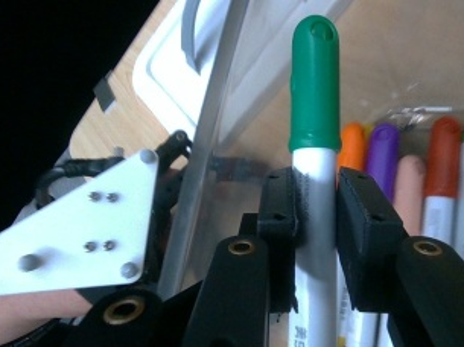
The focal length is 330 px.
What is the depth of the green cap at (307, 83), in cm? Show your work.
Real size ≈ 1.6 cm
Opposite edges: (289, 83), (338, 83)
Size in pixels = 338 − 289 = 49 px
Depth = focal length × real size ÷ size in pixels = 330 × 1.6 ÷ 49 = 10.8 cm
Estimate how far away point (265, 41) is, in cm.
28.4
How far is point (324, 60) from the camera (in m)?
0.101
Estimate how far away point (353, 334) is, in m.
0.179
